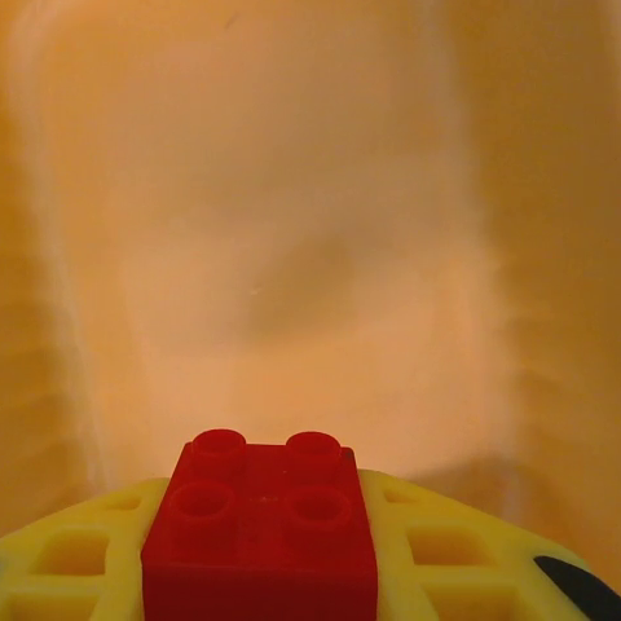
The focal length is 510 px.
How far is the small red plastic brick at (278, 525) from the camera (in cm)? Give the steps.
Physical span ≈ 3.0 cm
Edges: (152, 525), (369, 525)
Apparent span = 369 − 152 = 217 px
Distance = focal length × physical span ÷ apparent span = 510 × 3.0 ÷ 217 = 7.1 cm
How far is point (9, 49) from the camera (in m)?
0.15
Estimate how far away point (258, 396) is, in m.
0.16
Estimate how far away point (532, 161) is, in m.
0.12
